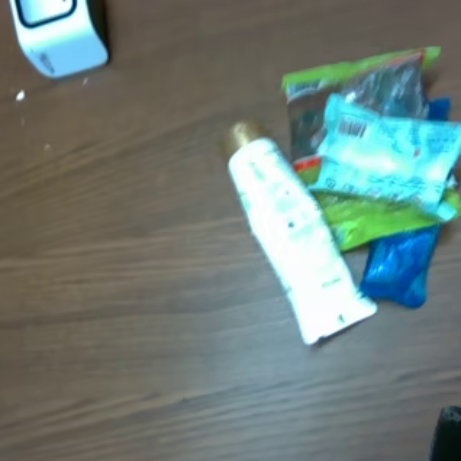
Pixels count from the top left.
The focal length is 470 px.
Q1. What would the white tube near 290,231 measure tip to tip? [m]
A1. 0.209 m.

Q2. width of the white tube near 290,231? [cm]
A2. 6.0 cm.

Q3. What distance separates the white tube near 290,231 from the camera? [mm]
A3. 420 mm.

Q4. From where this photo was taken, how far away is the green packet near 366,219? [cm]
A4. 41.5 cm.

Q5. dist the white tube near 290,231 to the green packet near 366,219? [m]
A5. 0.067 m.

